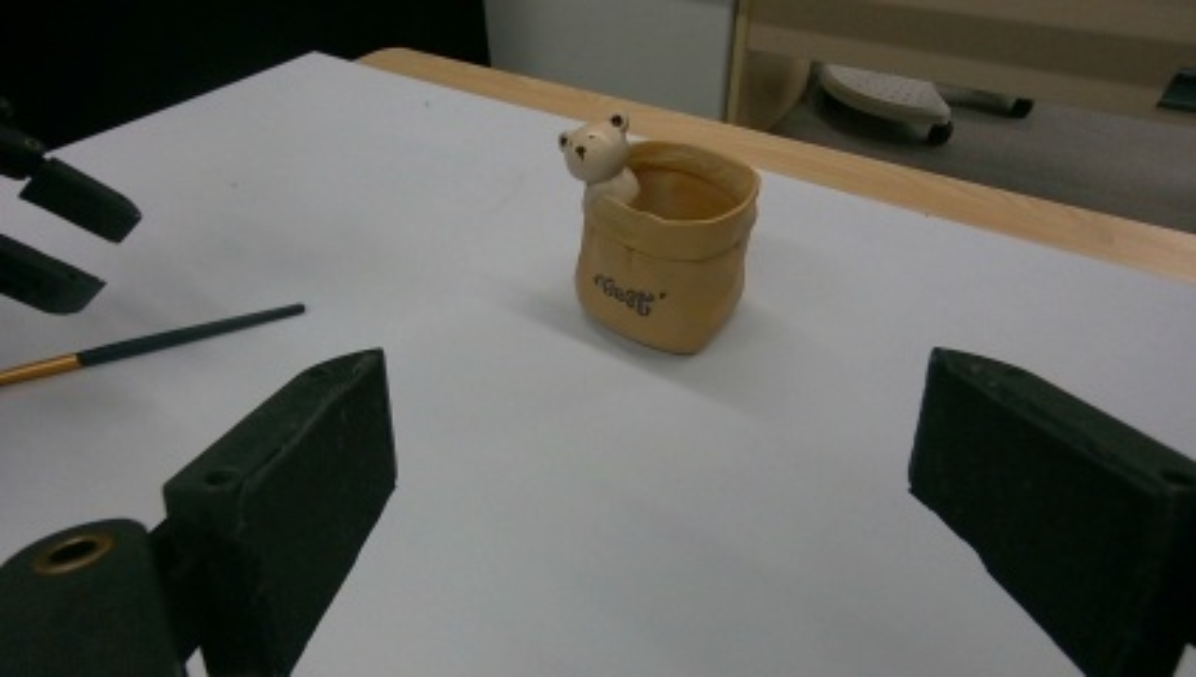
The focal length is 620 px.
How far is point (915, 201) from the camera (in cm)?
42.8
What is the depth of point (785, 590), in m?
0.213
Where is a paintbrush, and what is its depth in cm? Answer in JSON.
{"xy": [181, 339], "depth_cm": 31.7}
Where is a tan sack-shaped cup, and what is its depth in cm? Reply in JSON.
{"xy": [664, 269], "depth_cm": 26.4}
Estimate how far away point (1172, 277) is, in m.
0.356
